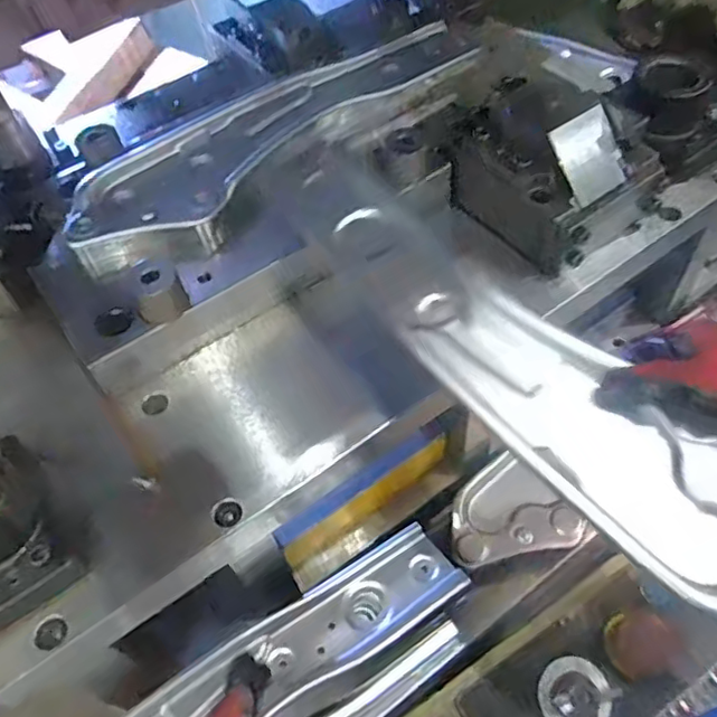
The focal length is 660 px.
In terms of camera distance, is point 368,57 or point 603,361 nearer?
point 603,361

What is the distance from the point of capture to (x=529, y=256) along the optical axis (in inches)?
23.57

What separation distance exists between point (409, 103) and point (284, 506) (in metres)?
0.42

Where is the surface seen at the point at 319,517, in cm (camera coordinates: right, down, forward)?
(-3.8, 15.6, 64.0)

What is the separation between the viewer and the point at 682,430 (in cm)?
39.1

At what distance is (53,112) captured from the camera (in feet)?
4.06

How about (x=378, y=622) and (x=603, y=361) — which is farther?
(x=378, y=622)

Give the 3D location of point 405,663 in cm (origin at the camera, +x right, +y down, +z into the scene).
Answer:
(4.4, 28.6, 60.5)

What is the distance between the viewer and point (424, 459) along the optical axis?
698 mm

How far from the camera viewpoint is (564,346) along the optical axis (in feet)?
1.39

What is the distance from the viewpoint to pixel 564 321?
81.1 centimetres

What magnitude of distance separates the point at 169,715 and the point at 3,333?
348mm

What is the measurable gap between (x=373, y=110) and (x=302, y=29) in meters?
0.14

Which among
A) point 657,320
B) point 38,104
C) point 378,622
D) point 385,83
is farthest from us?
point 38,104

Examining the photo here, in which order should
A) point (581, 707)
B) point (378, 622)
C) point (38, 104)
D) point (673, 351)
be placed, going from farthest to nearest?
point (38, 104) → point (581, 707) → point (378, 622) → point (673, 351)

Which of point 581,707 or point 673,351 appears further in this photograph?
point 581,707

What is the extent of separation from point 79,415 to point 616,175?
0.50 metres

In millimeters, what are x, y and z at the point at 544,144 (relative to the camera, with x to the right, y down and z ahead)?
(157, -180, 555)

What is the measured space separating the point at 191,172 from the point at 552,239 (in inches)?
12.80

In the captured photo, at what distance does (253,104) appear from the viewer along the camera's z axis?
0.66 meters

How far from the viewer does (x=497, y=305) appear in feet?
1.45

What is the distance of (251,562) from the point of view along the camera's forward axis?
1.701 feet

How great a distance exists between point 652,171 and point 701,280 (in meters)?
0.33
